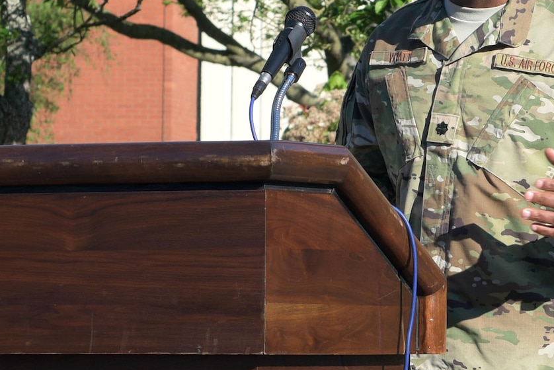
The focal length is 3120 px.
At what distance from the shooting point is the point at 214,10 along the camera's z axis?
34.6 m

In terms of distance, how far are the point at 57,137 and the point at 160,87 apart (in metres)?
2.71

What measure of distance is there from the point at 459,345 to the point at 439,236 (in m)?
0.26

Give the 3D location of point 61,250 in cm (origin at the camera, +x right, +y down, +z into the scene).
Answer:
(-35, 11, 506)

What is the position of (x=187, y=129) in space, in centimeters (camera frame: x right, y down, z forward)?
(-180, -111, 6270)

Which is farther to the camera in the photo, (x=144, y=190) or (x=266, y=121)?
(x=266, y=121)

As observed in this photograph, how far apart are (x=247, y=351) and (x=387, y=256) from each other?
66cm

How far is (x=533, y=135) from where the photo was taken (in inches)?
276

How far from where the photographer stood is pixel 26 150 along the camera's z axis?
510 centimetres

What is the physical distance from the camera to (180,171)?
16.1ft

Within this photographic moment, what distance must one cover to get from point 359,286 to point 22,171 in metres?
0.64

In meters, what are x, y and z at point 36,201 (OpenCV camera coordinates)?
(-0.39, 0.03, 5.11)

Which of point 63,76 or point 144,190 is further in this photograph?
point 63,76

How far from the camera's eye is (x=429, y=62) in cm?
727

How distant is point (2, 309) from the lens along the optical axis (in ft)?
16.9

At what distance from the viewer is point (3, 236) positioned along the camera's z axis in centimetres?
514

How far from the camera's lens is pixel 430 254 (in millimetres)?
5690

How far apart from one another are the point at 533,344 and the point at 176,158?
2225 mm

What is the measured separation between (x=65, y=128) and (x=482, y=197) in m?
54.9

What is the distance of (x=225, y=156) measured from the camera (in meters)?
4.84
